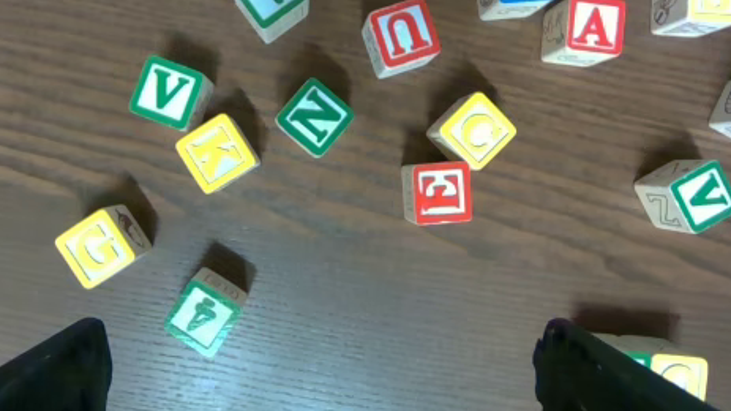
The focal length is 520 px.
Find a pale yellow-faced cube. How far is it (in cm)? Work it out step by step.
Position in the image: (471, 133)
Edges: (448, 156), (496, 108)
Size in the image = sqrt((496 - 448)**2 + (156 - 108)**2) = 68 px
Real size ~ 3.4 cm
Distance from the camera = focal length * real size / size in the image = 520 * 3.4 / 68 = 26.0 cm
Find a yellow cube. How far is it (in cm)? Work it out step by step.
Position in the image: (215, 150)
Edges: (189, 171), (242, 137)
Size in the image = sqrt((242 - 189)**2 + (171 - 137)**2) = 63 px
Real size ~ 3.1 cm
Distance from the camera = focal length * real size / size in the image = 520 * 3.1 / 63 = 25.6 cm
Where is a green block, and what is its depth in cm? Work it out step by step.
Position in the image: (313, 119)
Edges: (295, 142), (335, 94)
Size in the image = sqrt((335 - 295)**2 + (142 - 94)**2) = 62 px
Real size ~ 3.1 cm
Distance from the camera = focal length * real size / size in the image = 520 * 3.1 / 62 = 26.0 cm
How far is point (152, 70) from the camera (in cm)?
25.4
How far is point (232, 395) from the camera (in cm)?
28.5
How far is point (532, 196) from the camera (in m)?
0.291
